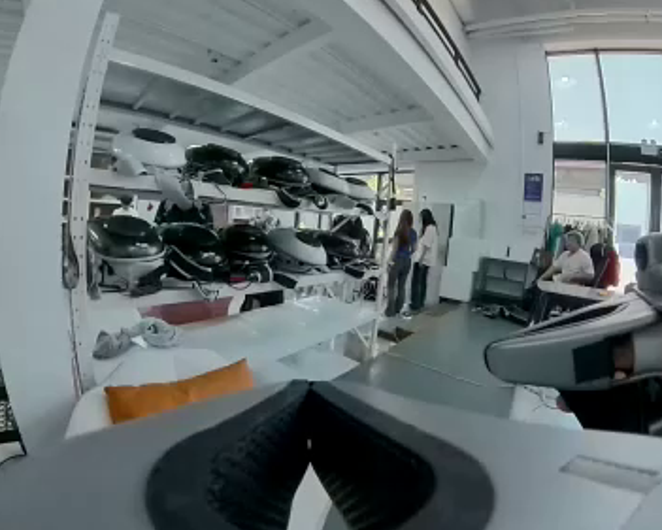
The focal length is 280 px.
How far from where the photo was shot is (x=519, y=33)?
3307 millimetres

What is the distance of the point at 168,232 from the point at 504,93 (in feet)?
16.836

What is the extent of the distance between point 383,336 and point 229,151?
257.7 cm

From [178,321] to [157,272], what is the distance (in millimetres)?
851

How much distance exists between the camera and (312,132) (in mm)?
1528

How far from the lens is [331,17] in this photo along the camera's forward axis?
1375 mm

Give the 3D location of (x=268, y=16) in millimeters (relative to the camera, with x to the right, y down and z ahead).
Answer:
(-427, -1856, 1651)

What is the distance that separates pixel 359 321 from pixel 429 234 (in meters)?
2.370

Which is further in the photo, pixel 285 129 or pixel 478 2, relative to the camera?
pixel 478 2

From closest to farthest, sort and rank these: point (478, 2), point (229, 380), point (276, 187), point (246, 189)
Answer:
point (229, 380) → point (246, 189) → point (276, 187) → point (478, 2)

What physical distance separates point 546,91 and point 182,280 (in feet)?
17.447

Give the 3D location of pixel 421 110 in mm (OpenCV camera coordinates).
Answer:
(1133, -1862, 3143)

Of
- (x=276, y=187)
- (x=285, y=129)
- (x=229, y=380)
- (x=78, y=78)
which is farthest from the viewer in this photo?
(x=285, y=129)

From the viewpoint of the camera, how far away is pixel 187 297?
1015mm

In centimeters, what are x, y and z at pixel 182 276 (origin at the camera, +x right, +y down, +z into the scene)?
(-61.1, 5.3, 108.0)

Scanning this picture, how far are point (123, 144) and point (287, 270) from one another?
103.8cm

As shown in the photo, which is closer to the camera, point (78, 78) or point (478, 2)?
point (78, 78)

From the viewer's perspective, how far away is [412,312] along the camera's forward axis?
3985 millimetres

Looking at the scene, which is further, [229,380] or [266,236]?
[266,236]

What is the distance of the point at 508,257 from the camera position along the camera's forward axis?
419.0cm

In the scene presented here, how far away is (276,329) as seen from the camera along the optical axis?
178.4 cm

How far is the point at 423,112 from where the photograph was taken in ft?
10.276

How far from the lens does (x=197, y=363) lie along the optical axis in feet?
3.262
